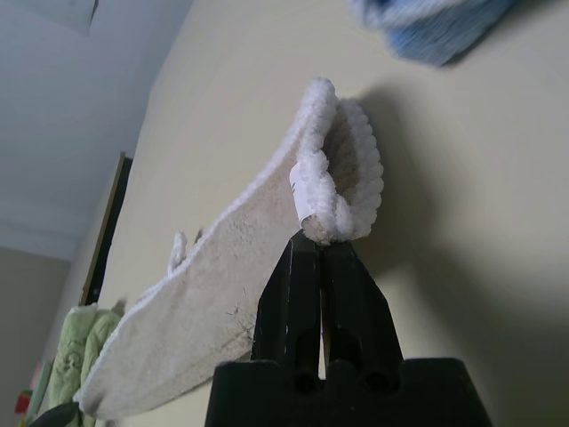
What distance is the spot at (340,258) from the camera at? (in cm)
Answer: 10.3 cm
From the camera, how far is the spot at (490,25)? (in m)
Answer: 0.125 m
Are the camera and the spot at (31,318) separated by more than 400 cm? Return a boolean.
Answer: False
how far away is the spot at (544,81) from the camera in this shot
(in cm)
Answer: 10.7 cm
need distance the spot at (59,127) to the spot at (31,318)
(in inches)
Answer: 49.1 in
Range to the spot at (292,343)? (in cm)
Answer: 7.6 cm
